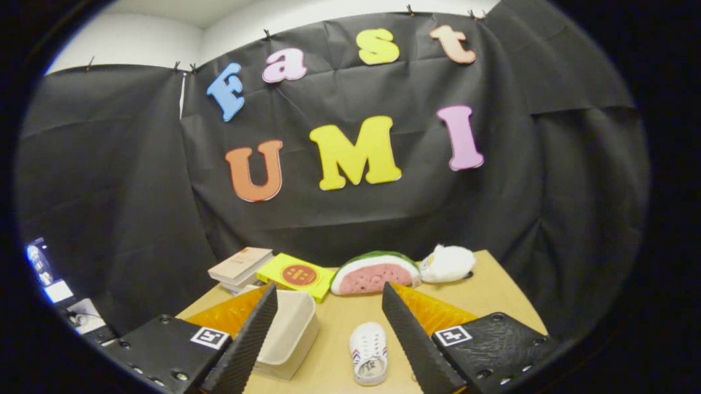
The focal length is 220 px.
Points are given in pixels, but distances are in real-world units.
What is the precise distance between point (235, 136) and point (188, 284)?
964mm

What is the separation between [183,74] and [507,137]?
6.370 feet

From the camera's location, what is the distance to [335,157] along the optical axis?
0.873 metres

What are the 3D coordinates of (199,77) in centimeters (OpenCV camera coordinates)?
(-94.3, -87.2, 89.4)

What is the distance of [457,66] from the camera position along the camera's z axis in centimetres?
66.6

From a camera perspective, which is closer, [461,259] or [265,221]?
[461,259]

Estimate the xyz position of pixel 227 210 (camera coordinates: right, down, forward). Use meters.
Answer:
(-0.644, 0.085, 0.995)

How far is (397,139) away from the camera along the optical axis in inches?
31.84

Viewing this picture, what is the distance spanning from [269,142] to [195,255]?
2.708ft

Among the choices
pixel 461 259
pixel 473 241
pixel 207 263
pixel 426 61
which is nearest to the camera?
pixel 461 259

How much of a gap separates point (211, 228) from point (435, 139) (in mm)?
1243

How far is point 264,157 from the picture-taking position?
0.932 meters

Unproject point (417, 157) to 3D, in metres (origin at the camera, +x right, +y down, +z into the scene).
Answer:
(0.268, -0.175, 0.808)

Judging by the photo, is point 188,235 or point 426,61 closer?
point 426,61

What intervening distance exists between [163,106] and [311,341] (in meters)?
1.515

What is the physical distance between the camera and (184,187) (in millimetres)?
938

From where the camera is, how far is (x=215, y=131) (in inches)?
37.49

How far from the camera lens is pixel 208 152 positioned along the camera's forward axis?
966mm

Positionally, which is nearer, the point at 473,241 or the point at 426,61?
the point at 426,61

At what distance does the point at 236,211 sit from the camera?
1.000 m

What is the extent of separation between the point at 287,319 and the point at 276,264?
1.302ft

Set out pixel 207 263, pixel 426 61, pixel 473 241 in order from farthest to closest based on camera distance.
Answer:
pixel 207 263 > pixel 473 241 > pixel 426 61

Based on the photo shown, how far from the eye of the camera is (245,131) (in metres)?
0.924
